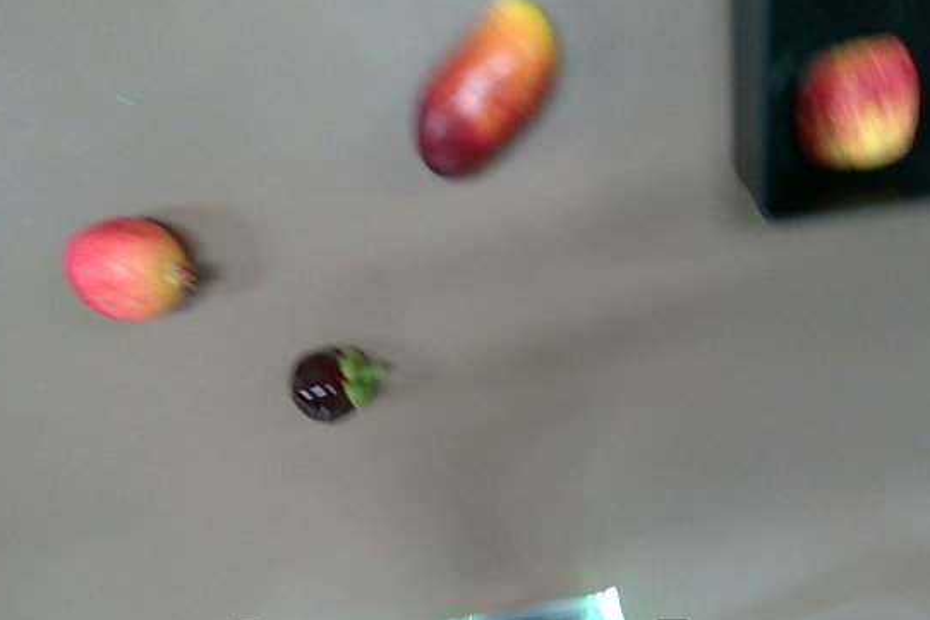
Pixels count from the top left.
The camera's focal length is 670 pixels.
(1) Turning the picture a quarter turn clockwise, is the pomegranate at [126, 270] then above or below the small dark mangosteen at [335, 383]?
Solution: above
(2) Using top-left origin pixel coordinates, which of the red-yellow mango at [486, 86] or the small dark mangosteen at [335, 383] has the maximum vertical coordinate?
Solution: the small dark mangosteen
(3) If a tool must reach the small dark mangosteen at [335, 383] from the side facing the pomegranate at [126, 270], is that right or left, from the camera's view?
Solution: left
